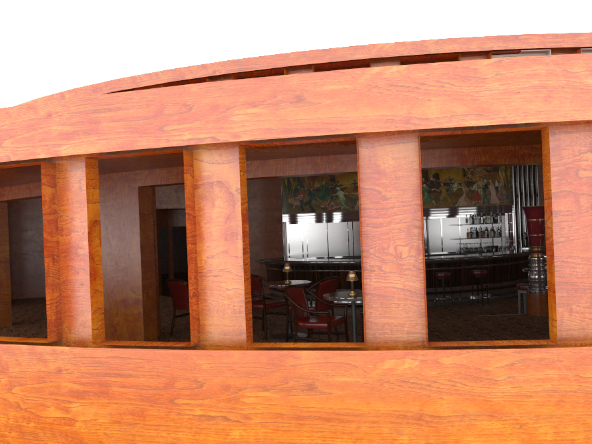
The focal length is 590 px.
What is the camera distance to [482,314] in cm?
1151

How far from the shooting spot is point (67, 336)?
484 cm

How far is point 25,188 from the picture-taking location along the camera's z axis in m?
8.87

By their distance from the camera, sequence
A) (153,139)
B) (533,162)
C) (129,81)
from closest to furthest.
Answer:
(153,139) < (533,162) < (129,81)

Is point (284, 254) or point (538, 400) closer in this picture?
point (538, 400)

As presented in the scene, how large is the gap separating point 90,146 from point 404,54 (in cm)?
377

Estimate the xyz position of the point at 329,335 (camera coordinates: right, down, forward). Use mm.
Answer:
(340, 1164, 6075)

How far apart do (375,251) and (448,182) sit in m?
12.4

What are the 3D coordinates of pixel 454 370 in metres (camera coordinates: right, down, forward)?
(1.04, 0.98, 3.89)

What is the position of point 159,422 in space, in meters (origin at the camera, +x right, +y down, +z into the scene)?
(-1.00, 1.47, 4.33)

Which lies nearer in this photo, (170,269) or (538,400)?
(538,400)

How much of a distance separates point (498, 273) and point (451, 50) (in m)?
8.18

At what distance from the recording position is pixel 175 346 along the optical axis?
453cm

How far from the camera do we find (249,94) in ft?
13.6

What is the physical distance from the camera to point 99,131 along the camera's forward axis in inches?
176

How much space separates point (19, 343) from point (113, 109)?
219 centimetres

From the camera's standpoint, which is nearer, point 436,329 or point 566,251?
point 566,251

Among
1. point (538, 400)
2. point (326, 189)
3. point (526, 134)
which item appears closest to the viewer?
point (538, 400)

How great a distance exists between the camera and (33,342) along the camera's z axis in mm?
4782

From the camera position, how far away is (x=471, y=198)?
52.5ft

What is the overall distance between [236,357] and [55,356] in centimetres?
152

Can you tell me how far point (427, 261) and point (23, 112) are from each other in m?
9.68

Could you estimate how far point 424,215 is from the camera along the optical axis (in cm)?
1601
